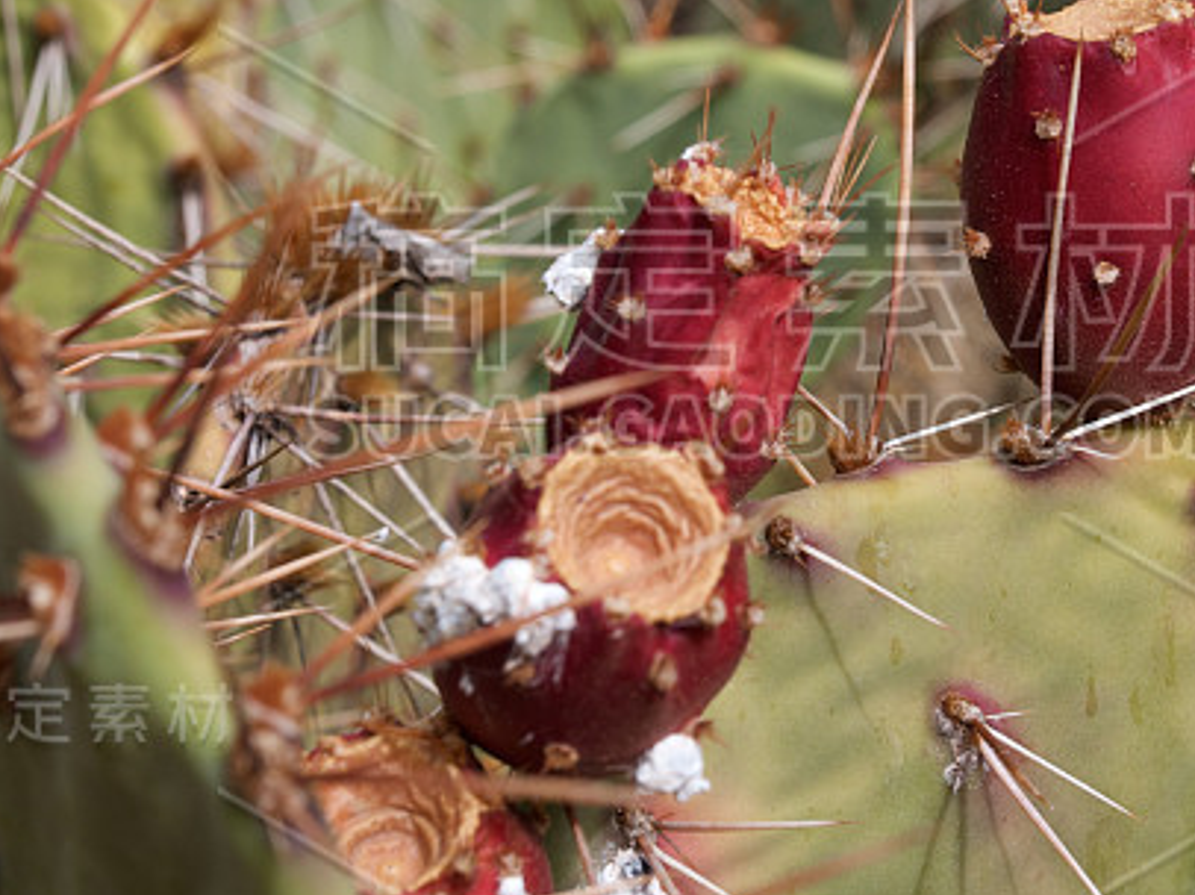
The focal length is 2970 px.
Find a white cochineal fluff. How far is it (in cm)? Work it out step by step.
Position in the image: (490, 602)
Endpoints: (419, 593), (575, 616)
Size in pixels = √((575 − 419)² + (616 − 593)²) = 158 px
Actual size ≈ 1.9 cm
Distance = focal length × actual size ÷ size in pixels = 2970 × 1.9 ÷ 158 = 35.7 cm
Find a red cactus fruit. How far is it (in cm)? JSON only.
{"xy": [1117, 192], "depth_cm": 41.1}
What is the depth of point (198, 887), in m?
0.34
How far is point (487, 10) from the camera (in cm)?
76.9
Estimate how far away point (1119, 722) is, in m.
0.42
